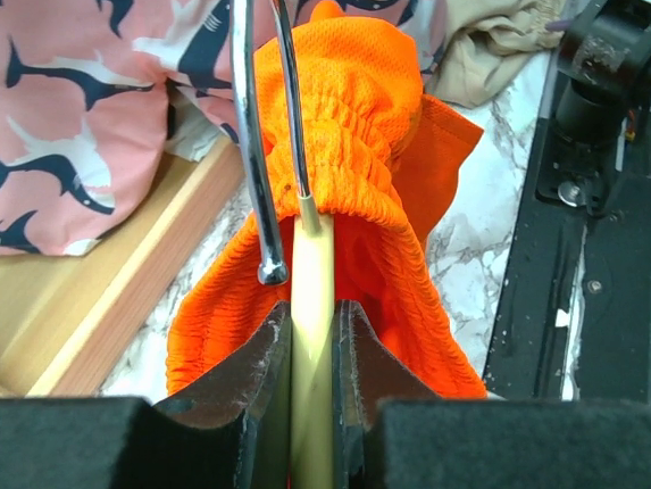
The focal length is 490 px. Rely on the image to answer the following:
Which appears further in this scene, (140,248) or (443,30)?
(443,30)

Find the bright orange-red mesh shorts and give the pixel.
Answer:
(362, 97)

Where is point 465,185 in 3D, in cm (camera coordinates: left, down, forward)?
(-14.0, -5.8, 48.8)

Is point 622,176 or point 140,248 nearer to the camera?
point 140,248

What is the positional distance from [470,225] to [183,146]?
30.8 centimetres

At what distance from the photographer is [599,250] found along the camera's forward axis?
43.4cm

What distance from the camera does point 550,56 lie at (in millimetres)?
570

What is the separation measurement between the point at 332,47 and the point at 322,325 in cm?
10.3

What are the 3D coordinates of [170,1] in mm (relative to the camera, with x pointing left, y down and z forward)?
(118, -186, 381)

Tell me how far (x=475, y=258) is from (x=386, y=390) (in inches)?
15.22

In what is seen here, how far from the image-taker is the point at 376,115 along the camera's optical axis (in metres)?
0.165

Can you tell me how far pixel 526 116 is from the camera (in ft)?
1.728

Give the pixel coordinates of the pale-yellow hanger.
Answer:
(313, 264)

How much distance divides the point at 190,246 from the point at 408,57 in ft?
1.095

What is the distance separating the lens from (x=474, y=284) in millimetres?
432

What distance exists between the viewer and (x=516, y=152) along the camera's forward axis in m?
0.503

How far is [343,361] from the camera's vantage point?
0.314ft

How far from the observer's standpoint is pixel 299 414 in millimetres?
110

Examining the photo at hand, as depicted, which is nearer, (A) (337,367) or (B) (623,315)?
(A) (337,367)
